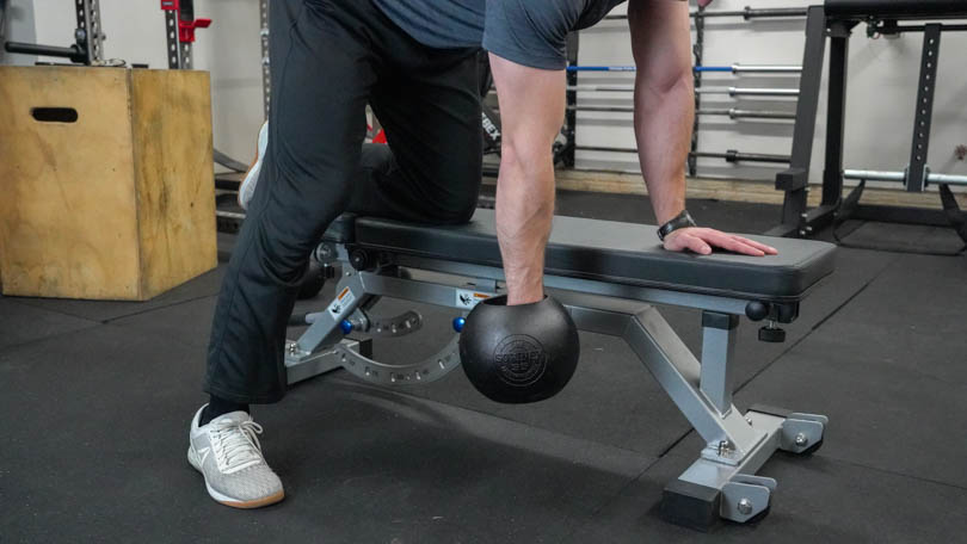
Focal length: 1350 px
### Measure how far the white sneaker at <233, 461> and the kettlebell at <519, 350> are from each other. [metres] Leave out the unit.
0.61

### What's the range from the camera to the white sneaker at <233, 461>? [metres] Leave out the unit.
2.50

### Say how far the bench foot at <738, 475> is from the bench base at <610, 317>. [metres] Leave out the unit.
0.37

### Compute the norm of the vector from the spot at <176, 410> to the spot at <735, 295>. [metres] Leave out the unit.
1.28

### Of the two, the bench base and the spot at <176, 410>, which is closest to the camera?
bench base

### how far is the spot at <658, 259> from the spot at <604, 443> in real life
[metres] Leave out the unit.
0.52

